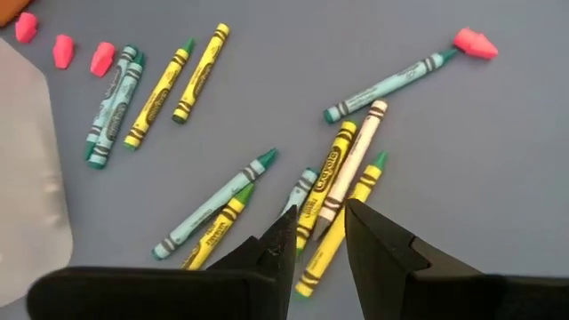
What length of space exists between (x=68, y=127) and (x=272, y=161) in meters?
0.15

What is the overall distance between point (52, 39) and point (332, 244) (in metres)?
0.28

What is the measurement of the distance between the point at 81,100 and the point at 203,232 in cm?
14.2

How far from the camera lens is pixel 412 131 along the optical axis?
16.9cm

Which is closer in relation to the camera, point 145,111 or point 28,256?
point 28,256

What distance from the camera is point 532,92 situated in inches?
6.58

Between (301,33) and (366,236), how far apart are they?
166 mm

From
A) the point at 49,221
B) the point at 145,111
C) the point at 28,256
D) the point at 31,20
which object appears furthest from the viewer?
the point at 31,20

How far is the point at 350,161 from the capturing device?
161 millimetres

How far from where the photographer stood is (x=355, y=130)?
169 mm

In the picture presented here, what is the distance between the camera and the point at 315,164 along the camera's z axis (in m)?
0.17

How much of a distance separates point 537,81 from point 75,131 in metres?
0.30

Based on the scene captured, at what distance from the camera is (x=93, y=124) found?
195 mm

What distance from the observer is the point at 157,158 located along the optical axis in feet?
0.61

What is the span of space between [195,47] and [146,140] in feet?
0.26

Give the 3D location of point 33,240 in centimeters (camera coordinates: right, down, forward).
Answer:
(-13.2, 4.0, 14.8)

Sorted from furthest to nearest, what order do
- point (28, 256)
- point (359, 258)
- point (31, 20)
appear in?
1. point (31, 20)
2. point (28, 256)
3. point (359, 258)

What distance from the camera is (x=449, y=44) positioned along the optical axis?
184 mm

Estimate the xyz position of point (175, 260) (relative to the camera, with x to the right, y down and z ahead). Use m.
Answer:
(-0.064, 0.056, 0.164)

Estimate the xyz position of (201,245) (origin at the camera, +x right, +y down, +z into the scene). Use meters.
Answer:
(-0.047, 0.046, 0.159)

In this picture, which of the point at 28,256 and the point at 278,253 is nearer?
the point at 278,253

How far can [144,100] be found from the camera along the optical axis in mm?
204

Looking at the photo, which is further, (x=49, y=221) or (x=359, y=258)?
(x=49, y=221)
